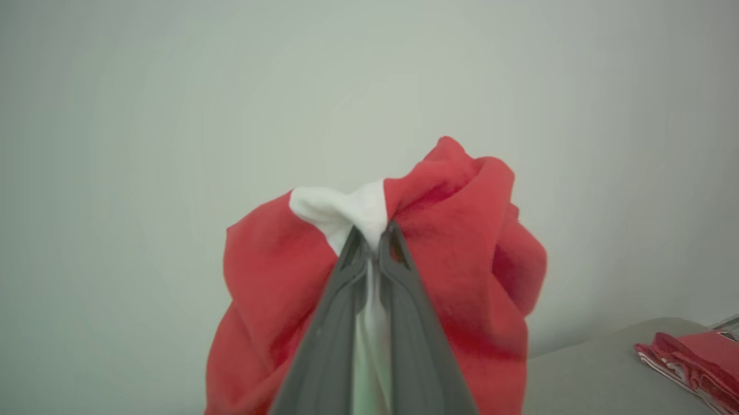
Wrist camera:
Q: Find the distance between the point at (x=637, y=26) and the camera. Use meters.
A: 0.444
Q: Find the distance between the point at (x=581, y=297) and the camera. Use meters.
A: 0.590
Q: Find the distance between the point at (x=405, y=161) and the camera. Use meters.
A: 0.408
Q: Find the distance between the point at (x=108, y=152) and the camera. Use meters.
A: 0.316
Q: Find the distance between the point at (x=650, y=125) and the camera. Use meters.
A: 0.513
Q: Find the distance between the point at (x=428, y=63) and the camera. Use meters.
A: 0.378
